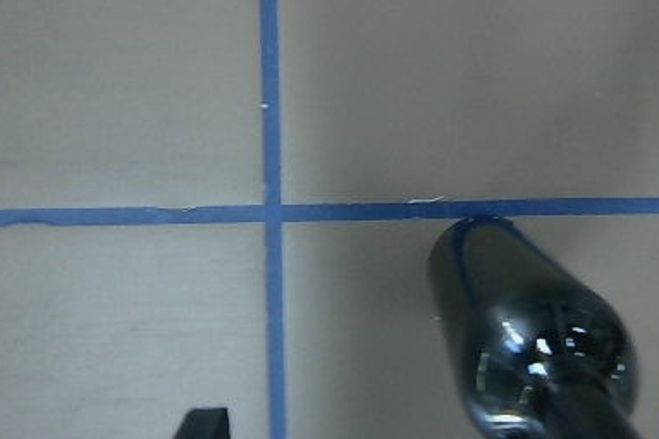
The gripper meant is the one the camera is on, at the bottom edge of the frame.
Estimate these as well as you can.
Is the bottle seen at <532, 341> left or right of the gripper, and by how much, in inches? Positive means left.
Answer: -1.3
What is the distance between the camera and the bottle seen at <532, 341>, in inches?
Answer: 11.5
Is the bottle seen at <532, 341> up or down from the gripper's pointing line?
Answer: down
